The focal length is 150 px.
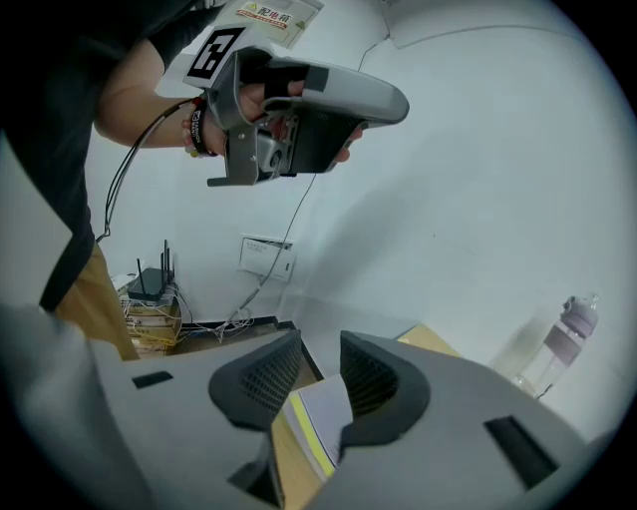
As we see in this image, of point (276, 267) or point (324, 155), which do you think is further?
point (276, 267)

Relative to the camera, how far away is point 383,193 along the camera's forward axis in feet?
1.840

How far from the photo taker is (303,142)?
0.123 m

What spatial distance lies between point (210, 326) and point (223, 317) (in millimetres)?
110

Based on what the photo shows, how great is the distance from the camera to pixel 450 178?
357mm

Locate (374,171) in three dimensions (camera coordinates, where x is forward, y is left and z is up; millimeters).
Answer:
(599, -248, 374)

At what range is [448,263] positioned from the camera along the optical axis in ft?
1.198

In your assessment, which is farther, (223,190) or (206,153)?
(223,190)

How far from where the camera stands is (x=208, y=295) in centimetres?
77.3

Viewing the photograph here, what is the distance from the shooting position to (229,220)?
0.685 metres

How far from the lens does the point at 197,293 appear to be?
0.732 meters

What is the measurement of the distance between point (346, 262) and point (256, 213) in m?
0.521

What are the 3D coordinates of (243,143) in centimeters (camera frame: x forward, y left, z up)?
(10.1, 6.2, 9.3)

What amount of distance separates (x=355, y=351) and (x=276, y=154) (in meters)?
0.166

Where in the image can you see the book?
(320, 416)

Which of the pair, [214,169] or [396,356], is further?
[214,169]

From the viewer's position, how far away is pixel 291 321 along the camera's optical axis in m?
1.083

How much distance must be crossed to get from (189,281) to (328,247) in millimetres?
803
